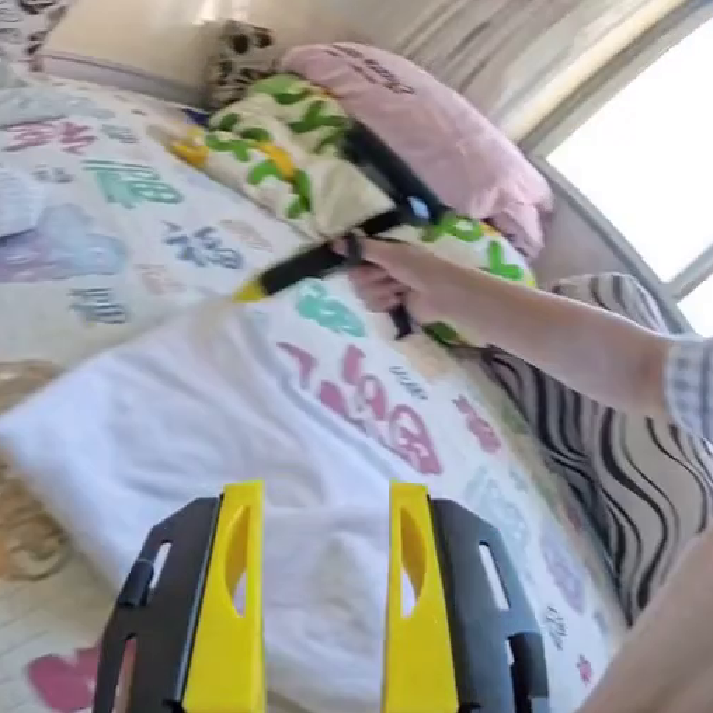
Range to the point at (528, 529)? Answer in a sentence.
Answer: It's 528 mm away.
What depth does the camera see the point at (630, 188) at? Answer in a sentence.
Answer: It's about 1279 mm away.
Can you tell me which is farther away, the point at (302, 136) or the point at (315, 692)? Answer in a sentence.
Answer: The point at (302, 136) is more distant.
